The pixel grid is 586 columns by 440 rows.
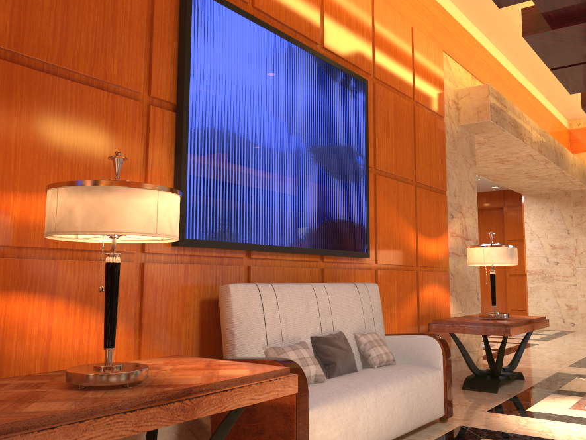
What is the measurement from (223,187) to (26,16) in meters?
1.30

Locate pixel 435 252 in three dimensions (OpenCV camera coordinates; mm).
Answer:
(1415, 325, 5809)

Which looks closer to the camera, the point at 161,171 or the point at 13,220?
the point at 13,220

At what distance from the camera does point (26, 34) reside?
8.12 feet

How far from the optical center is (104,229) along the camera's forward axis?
6.11ft

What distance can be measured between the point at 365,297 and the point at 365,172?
3.56ft

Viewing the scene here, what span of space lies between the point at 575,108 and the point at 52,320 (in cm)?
1082

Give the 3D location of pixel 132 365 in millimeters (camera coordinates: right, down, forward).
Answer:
(-565, 510, 2091)

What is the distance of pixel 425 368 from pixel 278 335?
1.20m

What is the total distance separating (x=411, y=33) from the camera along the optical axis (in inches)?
225

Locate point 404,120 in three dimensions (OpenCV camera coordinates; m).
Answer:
(1.04, -0.93, 5.42)

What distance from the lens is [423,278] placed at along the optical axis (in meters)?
5.54

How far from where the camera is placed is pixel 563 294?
11.6m

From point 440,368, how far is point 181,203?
83.8 inches

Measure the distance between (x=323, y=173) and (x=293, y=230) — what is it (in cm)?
56

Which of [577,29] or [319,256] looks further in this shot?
[577,29]

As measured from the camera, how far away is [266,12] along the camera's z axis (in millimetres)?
3814

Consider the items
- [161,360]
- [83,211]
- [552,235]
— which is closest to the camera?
[83,211]

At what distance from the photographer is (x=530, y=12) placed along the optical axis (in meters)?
5.53

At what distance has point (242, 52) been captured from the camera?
351cm

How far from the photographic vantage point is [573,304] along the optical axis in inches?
451

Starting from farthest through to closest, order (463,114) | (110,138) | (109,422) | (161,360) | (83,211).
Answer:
1. (463,114)
2. (110,138)
3. (161,360)
4. (83,211)
5. (109,422)

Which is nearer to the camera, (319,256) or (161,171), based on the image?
(161,171)
